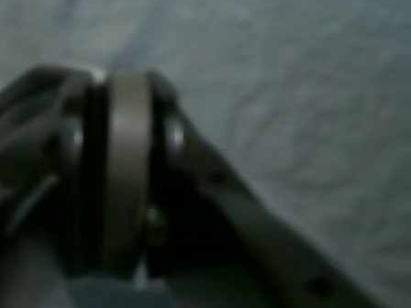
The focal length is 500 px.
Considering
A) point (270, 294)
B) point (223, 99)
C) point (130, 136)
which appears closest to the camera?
point (270, 294)

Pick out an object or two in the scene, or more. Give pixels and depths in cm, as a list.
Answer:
- wrinkled shirt (295,28): 32.3 cm

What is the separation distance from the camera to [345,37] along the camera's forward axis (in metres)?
0.355

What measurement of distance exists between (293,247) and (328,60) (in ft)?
0.924

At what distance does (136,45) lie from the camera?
0.242 metres

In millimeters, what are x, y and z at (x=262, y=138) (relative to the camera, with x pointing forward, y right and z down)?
(286, 30, -9)

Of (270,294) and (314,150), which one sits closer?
(270,294)

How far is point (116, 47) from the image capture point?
235mm

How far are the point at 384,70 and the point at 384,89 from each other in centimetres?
1.6

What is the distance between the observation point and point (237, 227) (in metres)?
0.076

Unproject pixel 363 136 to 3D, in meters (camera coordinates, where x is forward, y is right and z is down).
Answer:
(0.346, 0.098, -0.012)

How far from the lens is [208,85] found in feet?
0.878

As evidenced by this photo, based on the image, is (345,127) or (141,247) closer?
(141,247)

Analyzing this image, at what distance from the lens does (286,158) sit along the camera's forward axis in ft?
0.971

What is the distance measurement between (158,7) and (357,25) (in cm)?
17.0

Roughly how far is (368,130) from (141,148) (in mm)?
279

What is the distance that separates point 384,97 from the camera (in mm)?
372

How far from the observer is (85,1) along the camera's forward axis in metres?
0.229
